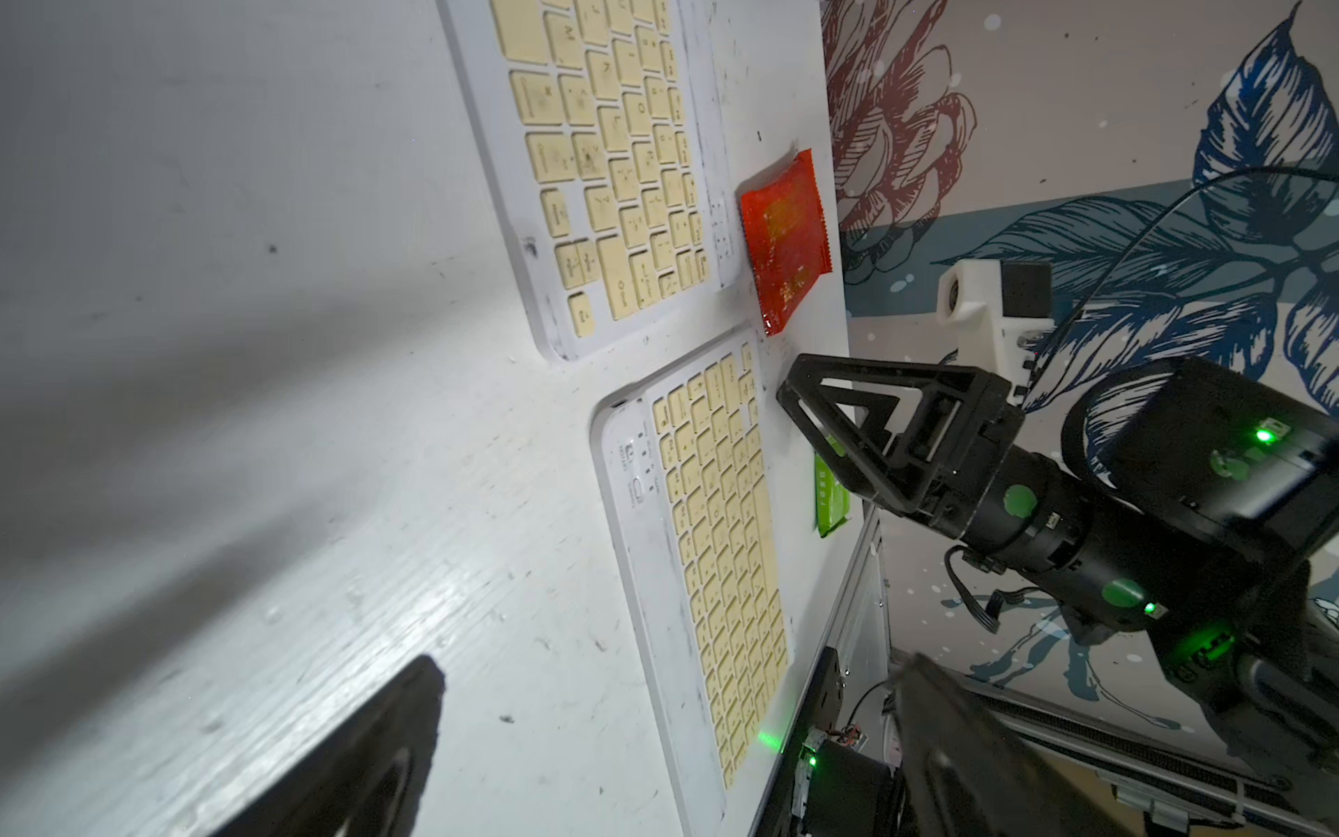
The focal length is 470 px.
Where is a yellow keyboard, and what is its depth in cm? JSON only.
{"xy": [704, 416], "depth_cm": 24.8}
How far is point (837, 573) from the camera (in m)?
0.464
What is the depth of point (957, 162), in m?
0.406
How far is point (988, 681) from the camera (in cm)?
62.7
